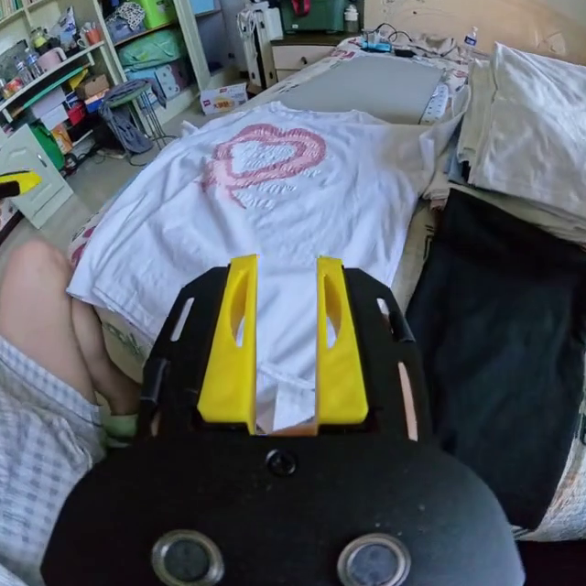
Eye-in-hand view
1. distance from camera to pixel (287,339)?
67.0 centimetres or so.
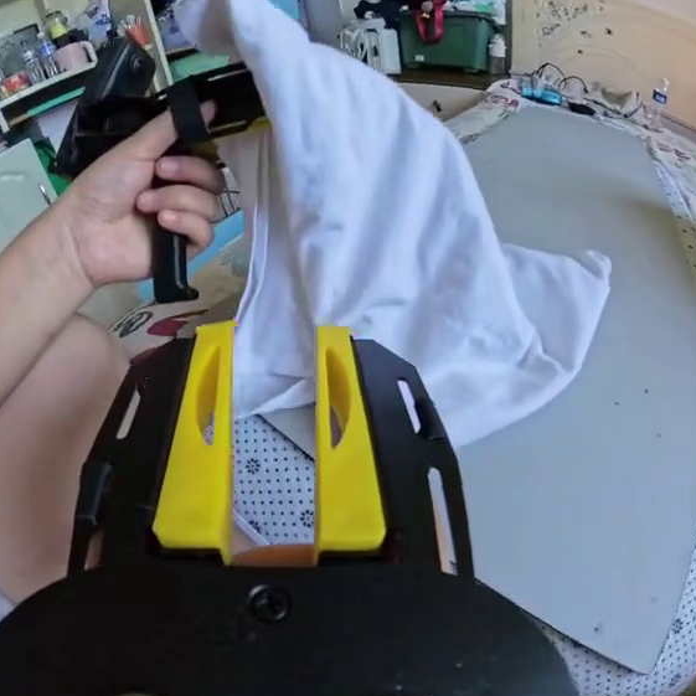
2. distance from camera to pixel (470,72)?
301.3 centimetres or so.
